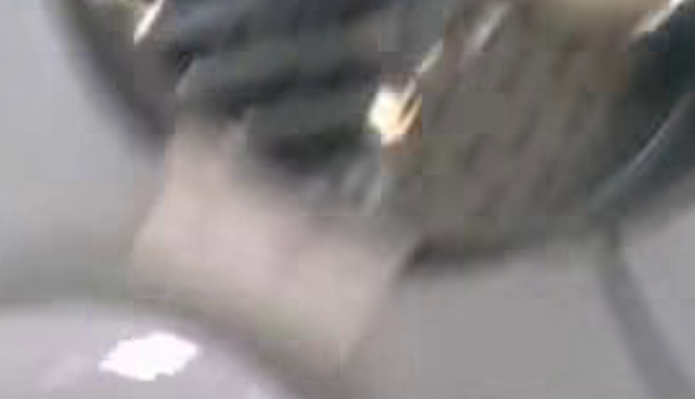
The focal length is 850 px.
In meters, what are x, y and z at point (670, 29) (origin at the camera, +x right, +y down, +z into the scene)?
(0.122, -0.064, 0.337)

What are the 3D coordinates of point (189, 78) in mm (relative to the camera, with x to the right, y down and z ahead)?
(-60, -45, 323)

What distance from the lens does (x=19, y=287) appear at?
436mm

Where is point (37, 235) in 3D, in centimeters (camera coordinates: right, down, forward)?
(-16.4, 1.9, 44.2)

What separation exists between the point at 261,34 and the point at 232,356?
17.6cm

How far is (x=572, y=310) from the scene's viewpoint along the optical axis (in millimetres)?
508

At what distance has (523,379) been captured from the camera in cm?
49.5

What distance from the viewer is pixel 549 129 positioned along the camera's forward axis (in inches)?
13.74

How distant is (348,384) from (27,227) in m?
0.194

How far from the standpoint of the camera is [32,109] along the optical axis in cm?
45.1

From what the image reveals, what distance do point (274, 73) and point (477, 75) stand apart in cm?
8.2

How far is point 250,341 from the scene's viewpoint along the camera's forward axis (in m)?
0.461

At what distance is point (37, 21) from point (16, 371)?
0.612ft

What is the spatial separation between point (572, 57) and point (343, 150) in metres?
0.101

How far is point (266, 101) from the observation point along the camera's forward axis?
32.9 cm

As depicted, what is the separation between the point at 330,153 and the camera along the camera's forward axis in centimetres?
33.2

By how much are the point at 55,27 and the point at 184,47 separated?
17.0 cm

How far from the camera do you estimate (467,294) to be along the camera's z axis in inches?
19.48
